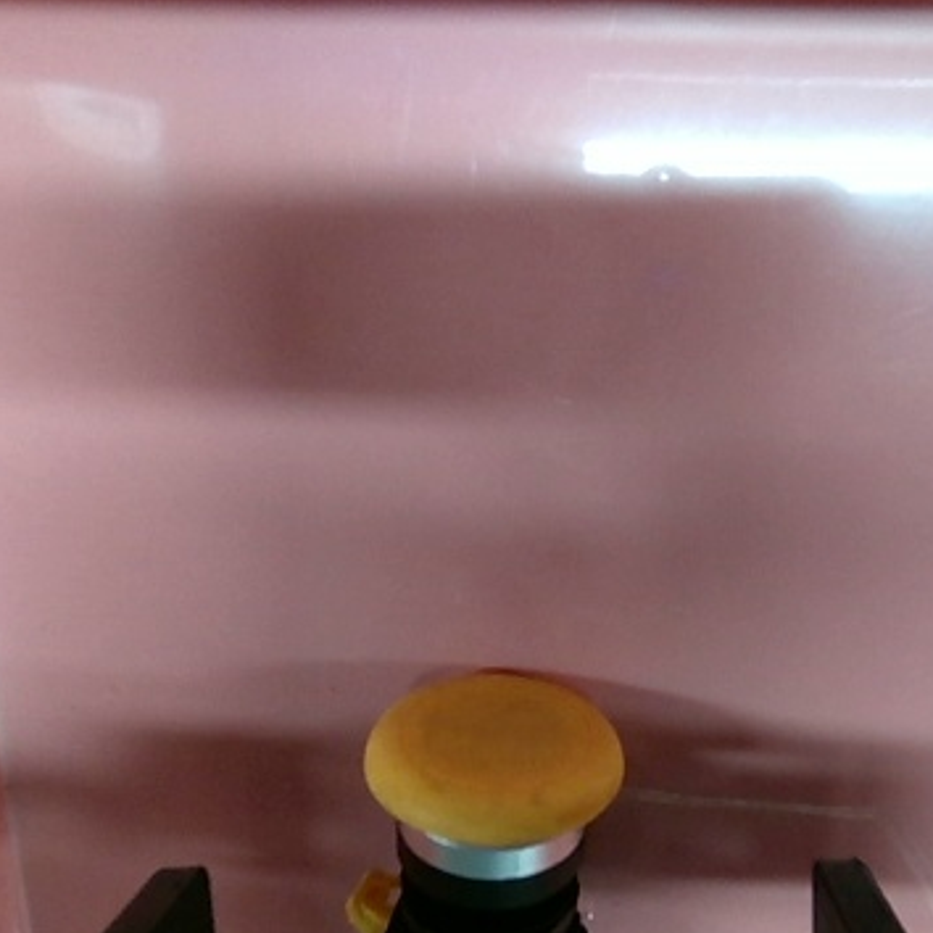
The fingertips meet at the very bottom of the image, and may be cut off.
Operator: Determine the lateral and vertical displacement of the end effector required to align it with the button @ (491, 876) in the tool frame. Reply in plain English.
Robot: Relative to where the gripper currently aims, the button @ (491, 876) lies 3 mm left and 8 mm up.
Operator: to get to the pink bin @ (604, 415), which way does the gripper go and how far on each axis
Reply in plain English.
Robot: The end effector reaches the pink bin @ (604, 415) with its fingertips after moving 14 mm right, 77 mm up and 5 mm forward.
